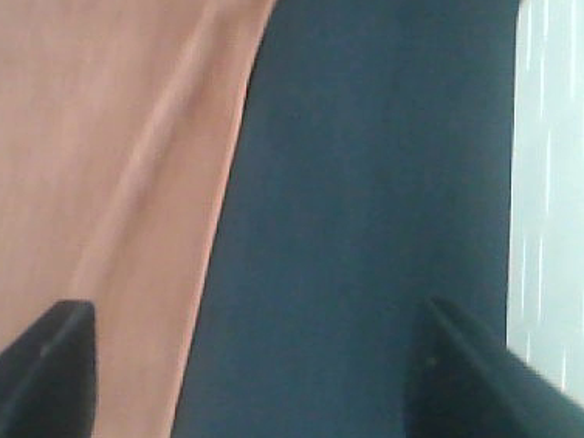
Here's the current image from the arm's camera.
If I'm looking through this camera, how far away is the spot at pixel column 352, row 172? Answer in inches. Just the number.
17.9
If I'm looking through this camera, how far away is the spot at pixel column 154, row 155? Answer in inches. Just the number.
17.7
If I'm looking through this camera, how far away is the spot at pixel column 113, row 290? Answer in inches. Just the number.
17.4
